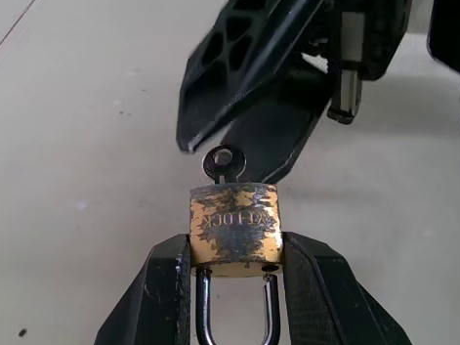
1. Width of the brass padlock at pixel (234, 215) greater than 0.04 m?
no
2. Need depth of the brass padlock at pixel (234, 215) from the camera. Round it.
0.10 m
